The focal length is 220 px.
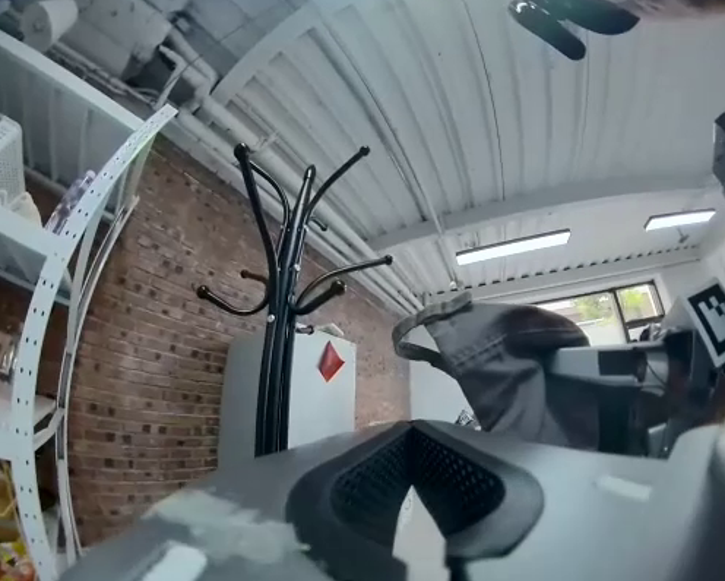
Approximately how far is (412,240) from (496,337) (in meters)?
2.130

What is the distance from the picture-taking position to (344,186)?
6.125 ft

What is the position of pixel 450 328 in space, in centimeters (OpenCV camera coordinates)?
(7.6, 3.2, 17.8)

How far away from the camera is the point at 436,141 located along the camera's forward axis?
142.0cm

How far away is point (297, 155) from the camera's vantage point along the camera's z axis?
159.1cm

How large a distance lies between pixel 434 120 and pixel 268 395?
69.57 inches

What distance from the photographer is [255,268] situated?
146.4 centimetres

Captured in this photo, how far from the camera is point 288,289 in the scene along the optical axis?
1.160 feet

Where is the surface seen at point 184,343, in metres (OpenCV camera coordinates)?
(-0.933, 0.258, 0.966)

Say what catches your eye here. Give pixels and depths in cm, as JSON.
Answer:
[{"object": "cap", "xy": [516, 353], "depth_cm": 15.6}, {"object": "coat rack", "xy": [279, 281], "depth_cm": 35.5}]

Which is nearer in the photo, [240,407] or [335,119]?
[240,407]

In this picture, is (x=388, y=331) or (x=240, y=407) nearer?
(x=240, y=407)

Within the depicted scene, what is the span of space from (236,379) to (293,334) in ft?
2.965

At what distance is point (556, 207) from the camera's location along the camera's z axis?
155.2cm

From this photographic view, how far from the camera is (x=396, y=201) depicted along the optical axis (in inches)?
78.52

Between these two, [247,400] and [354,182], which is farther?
[354,182]

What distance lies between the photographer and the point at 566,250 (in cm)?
232.3

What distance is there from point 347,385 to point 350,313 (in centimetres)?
128.0
